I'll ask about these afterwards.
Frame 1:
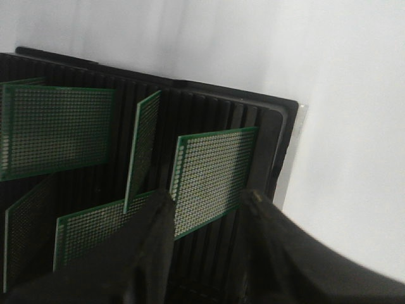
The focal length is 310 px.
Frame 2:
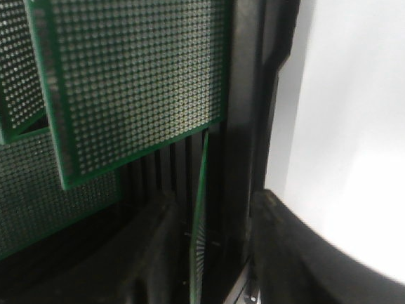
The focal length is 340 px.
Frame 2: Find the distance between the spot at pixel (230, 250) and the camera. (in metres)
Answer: 0.199
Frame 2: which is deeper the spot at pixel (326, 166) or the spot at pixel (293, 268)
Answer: spot at pixel (326, 166)
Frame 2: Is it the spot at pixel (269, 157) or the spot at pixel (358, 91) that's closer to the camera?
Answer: spot at pixel (358, 91)
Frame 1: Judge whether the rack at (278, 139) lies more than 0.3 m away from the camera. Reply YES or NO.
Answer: NO
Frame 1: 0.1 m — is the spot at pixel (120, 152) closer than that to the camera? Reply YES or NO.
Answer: NO
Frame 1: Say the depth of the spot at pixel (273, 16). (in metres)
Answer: 0.235
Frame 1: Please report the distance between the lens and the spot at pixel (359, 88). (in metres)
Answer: 0.220
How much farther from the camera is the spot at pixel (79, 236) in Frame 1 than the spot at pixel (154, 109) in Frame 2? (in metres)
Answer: 0.071
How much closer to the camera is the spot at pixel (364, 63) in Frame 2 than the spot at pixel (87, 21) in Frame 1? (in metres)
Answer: 0.133
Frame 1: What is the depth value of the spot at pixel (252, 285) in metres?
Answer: 0.096
